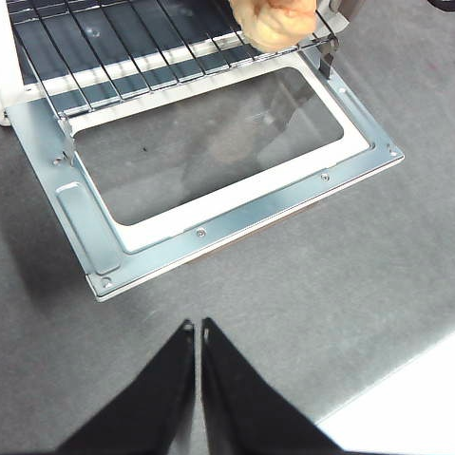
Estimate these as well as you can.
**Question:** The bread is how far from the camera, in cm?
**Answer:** It's about 30.9 centimetres away.

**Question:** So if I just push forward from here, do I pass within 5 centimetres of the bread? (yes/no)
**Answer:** no

